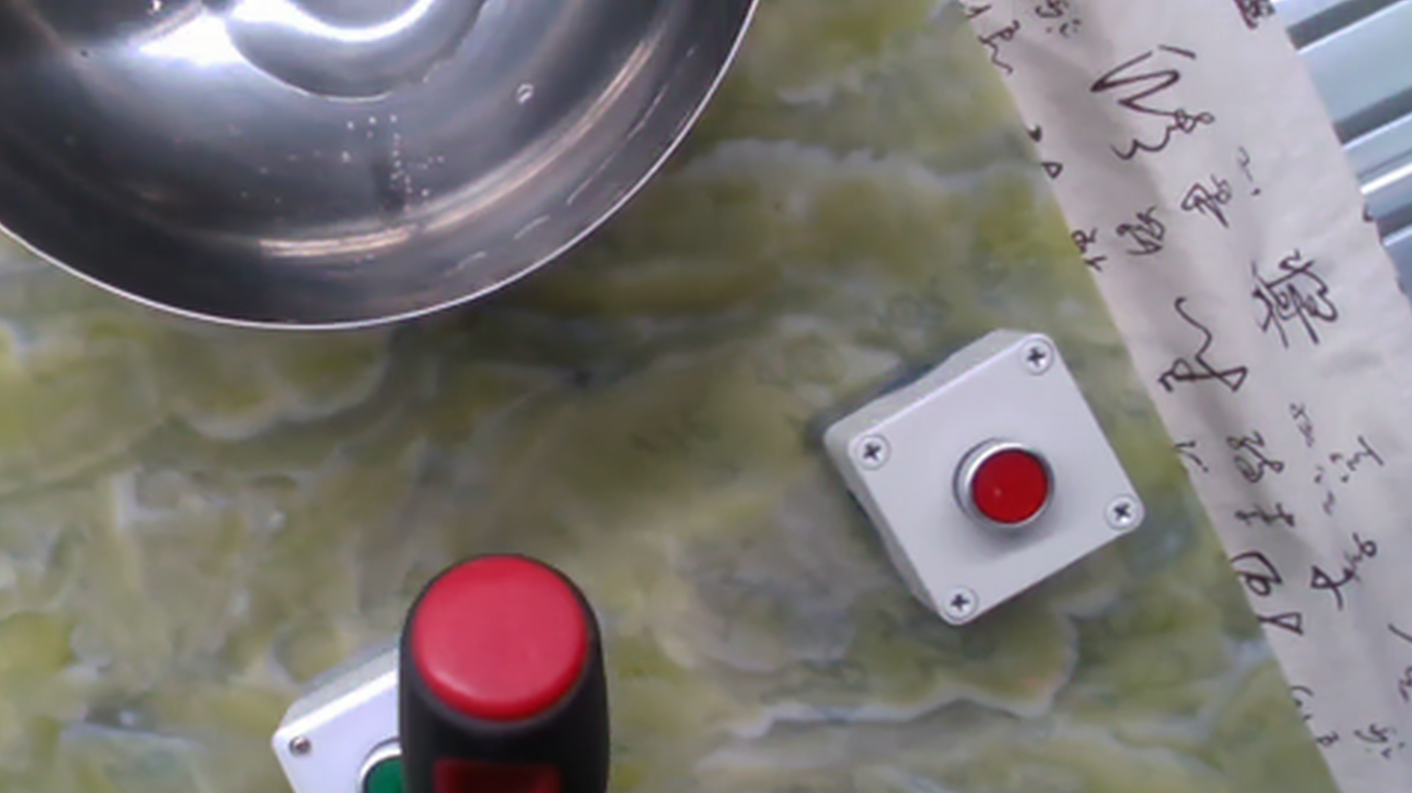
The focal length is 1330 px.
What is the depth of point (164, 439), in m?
0.526
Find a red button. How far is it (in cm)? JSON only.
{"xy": [1007, 474], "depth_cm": 42.9}
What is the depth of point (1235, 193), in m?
0.489
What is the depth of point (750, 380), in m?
0.519
